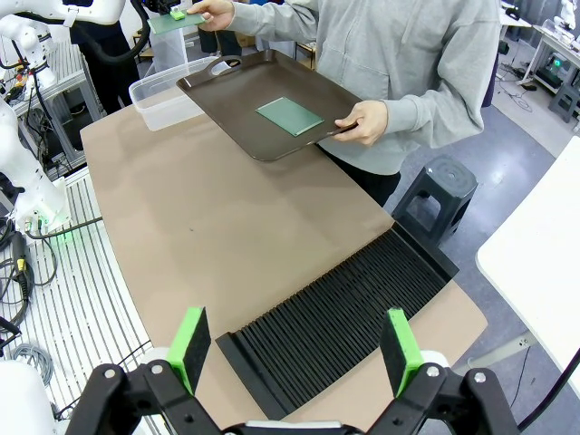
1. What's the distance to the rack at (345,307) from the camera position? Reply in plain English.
In this image, the depth of the rack at (345,307) is roughly 0.604 m.
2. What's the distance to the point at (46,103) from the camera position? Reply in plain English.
In this image, the depth of the point at (46,103) is roughly 1.415 m.
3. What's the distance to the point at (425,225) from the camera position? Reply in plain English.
In this image, the depth of the point at (425,225) is roughly 1.733 m.
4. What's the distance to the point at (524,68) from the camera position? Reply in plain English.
In this image, the depth of the point at (524,68) is roughly 3.246 m.
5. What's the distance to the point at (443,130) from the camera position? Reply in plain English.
In this image, the depth of the point at (443,130) is roughly 0.611 m.
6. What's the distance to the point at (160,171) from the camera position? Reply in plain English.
In this image, the depth of the point at (160,171) is roughly 0.822 m.
